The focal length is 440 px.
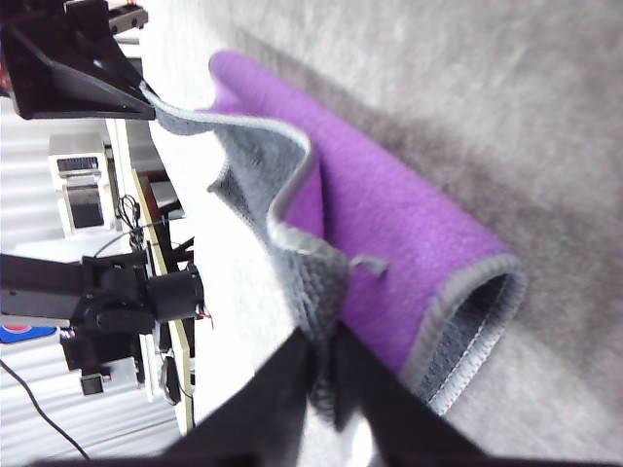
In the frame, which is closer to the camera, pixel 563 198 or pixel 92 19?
pixel 563 198

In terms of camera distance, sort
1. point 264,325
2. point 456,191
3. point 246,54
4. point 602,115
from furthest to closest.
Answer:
point 264,325 > point 246,54 > point 456,191 > point 602,115

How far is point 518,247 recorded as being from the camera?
11.7 centimetres

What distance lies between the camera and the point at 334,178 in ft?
0.516

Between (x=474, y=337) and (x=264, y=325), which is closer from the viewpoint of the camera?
(x=474, y=337)

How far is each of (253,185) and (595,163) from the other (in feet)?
0.557

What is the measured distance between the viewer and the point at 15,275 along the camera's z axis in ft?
1.440

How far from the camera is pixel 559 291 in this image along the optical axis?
0.355 feet

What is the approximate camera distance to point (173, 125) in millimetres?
262

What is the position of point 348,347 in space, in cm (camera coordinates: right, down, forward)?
(0.7, 2.8, 10.5)

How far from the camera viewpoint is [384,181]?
0.141 metres

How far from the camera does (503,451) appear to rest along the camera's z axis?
133mm

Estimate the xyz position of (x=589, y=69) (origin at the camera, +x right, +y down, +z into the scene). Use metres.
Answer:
(0.057, -0.035, 0.094)

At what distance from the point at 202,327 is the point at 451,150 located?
51.1cm

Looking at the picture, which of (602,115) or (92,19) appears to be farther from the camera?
(92,19)

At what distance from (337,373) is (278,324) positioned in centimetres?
20.6

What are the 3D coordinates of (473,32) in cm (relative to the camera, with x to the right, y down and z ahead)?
(4.2, -5.4, 12.0)

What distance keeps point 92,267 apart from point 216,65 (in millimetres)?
346

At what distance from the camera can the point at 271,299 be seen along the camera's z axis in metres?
0.308

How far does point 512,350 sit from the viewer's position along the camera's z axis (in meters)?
0.124

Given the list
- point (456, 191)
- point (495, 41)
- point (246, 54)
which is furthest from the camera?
point (246, 54)

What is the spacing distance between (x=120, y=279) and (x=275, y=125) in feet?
1.354

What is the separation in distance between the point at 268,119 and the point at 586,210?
13.7 centimetres
